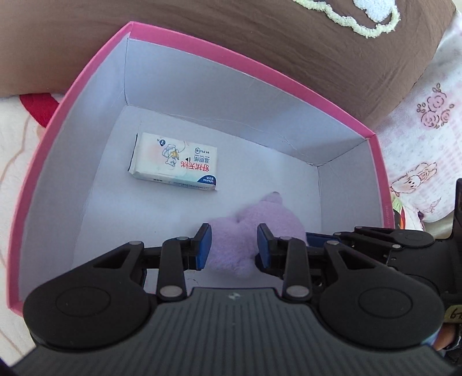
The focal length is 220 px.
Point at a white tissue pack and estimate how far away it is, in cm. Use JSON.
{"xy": [175, 165], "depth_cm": 19.1}
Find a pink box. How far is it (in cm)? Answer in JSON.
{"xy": [86, 72], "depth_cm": 9.6}
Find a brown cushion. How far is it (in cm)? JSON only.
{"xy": [259, 37], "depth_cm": 15.5}
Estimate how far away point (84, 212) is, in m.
0.16
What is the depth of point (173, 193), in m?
0.20
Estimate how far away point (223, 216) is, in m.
0.22
